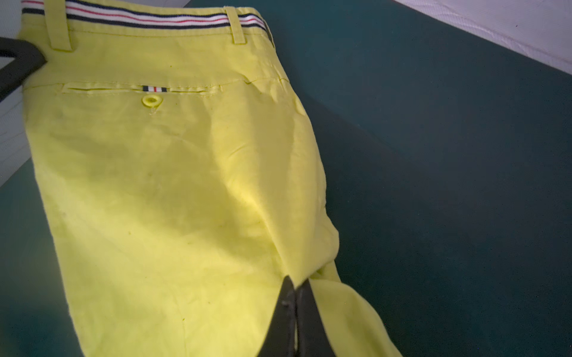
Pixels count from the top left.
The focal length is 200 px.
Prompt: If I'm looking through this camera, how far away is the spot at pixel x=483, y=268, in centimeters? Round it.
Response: 17 centimeters

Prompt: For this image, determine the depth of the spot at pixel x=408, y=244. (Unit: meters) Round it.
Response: 0.19 meters

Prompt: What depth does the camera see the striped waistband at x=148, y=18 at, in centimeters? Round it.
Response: 20 centimeters

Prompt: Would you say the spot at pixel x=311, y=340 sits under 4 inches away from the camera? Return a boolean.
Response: True

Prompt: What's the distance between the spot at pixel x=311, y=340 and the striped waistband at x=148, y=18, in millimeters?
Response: 283 millimeters

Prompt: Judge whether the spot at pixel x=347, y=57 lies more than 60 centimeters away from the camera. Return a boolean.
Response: False

